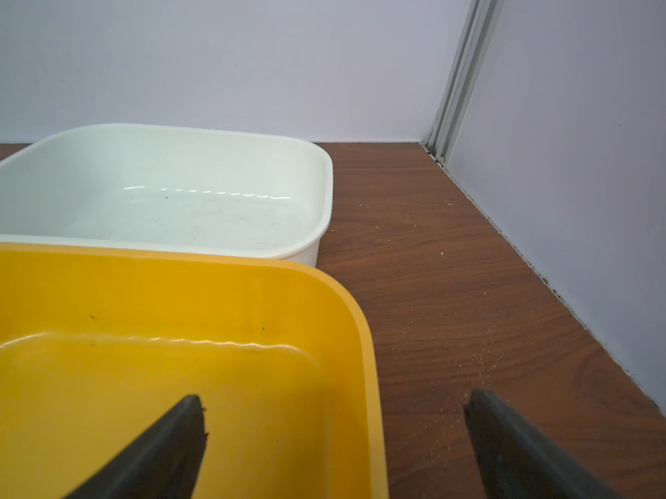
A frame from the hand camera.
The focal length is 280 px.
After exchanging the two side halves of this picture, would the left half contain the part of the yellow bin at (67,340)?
no
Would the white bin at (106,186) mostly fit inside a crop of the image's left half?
yes
